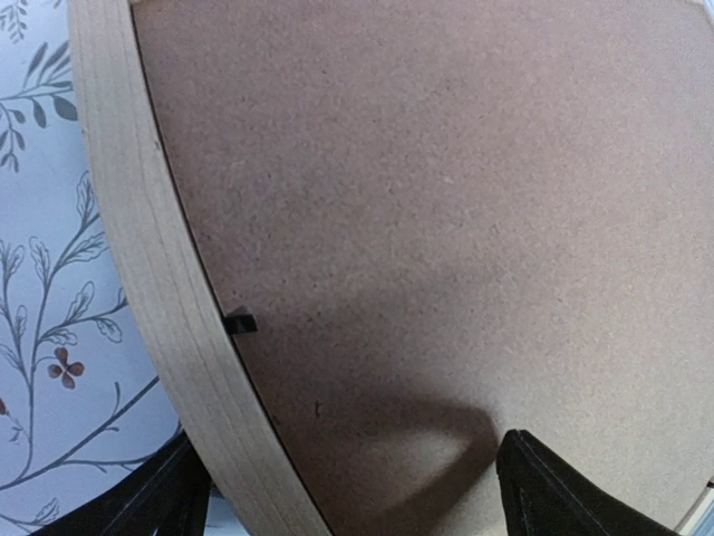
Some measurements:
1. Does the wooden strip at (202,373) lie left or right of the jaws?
Left
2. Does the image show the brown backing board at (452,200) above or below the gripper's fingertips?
Above
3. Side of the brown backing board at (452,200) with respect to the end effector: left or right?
Right
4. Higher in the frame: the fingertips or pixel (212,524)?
The fingertips
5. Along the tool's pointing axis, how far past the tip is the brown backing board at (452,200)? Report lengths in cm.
3.9 cm
